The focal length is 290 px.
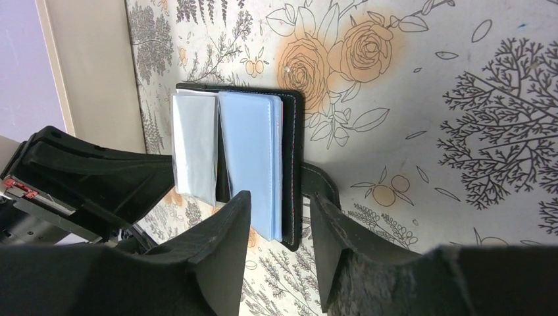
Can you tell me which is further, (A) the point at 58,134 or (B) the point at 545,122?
(A) the point at 58,134

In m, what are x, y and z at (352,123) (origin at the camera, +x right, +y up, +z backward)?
(0.035, 0.019, -0.140)

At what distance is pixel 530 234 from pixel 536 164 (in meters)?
0.024

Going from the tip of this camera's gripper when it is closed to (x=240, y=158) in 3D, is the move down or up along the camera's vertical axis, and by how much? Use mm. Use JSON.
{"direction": "up", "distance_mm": 20}

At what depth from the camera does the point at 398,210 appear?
13.1 cm

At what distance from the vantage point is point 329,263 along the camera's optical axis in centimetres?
8.8

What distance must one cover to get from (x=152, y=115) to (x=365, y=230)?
0.334 meters

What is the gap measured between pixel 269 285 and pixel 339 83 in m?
0.171

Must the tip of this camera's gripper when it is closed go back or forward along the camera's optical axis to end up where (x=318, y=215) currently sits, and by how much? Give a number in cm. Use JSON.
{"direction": "back", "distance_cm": 3.5}

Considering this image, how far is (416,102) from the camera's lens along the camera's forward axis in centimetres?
11.5

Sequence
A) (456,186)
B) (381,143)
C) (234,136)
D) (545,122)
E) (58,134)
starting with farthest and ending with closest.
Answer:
(58,134) > (234,136) > (381,143) > (456,186) > (545,122)

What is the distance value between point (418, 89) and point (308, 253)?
12.1 centimetres

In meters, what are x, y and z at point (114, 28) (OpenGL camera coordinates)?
(-0.203, 0.161, -0.342)

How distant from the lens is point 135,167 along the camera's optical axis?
24.8 cm

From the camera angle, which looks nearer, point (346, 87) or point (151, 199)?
point (346, 87)

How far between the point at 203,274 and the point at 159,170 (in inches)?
8.72

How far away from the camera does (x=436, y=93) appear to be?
109mm

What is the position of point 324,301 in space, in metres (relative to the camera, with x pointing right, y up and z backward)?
(0.015, -0.050, -0.101)

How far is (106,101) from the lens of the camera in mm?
355

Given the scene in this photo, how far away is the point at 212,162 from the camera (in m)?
0.230

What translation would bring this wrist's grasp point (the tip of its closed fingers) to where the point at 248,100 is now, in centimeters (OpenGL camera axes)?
(-2.1, 5.7, -3.4)

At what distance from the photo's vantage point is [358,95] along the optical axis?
0.442ft

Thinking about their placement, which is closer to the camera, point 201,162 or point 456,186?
point 456,186

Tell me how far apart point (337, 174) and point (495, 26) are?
0.293ft

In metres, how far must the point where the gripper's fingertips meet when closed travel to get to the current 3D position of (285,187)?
0.029

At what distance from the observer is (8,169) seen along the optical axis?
0.670 ft

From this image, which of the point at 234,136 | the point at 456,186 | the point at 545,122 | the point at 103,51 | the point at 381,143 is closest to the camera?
the point at 545,122
